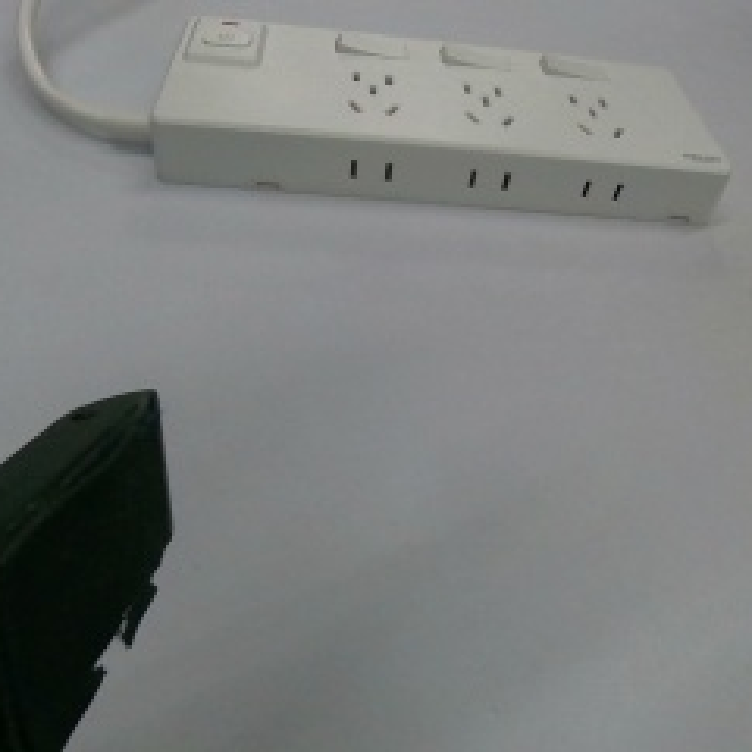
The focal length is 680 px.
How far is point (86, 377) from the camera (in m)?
0.18
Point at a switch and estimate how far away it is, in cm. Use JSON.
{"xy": [217, 36], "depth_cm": 26.9}
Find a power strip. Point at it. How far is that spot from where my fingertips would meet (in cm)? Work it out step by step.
Where the fingertips would meet: at (459, 415), depth ≈ 11.2 cm
Power strip: at (443, 120), depth ≈ 25.4 cm
Ahead = object depth − fingertip depth = 25.4 − 11.2 = 14.2 cm
Right of the fingertips ≈ 0.8 cm
Down from the fingertips ≈ -10.2 cm
Distance = √(ahead² + right² + down²) = √(14.2² + 0.8² + (-10.2)²) = 17.5 cm
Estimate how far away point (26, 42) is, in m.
0.27
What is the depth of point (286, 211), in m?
0.25
